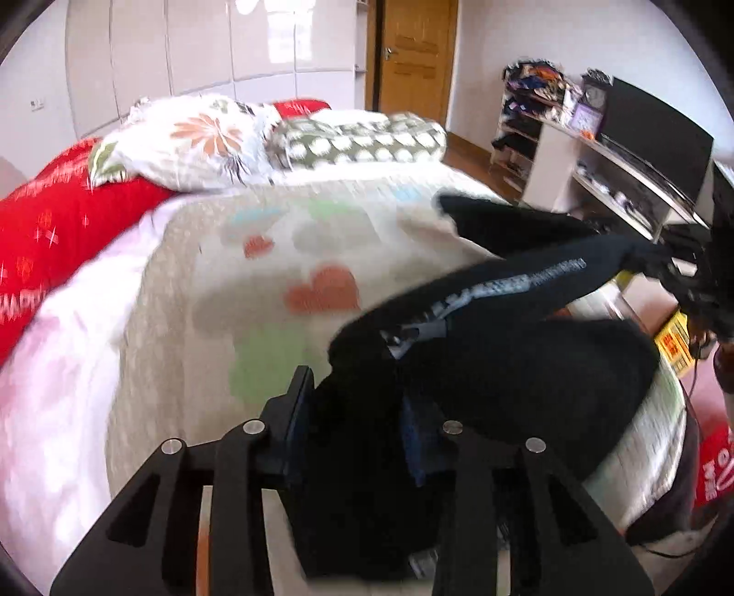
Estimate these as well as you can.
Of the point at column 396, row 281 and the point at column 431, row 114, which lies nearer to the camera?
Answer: the point at column 396, row 281
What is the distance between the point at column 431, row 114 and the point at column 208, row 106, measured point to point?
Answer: 285cm
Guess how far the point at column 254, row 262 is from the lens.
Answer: 37cm
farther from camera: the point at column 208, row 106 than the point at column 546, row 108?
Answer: no
